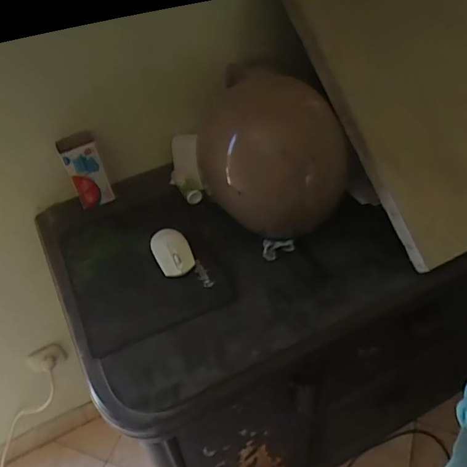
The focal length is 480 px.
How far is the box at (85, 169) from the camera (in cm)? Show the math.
Edge pixels: (72, 134), (97, 205)
Physical size: about 13.8 cm
Apparent size = sqrt((97 - 72)^2 + (205 - 134)^2) = 75 px
Distance from the camera = focal length * physical size / apparent size = 480 * 13.8 / 75 = 88.3 cm
